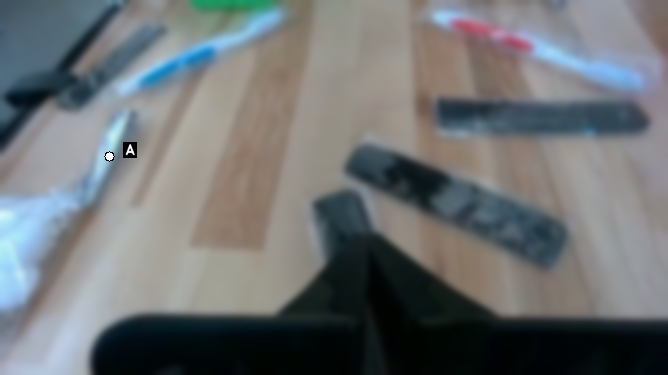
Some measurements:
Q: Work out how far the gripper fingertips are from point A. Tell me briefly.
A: Point A sits 221 mm from the gripper's fingertips.
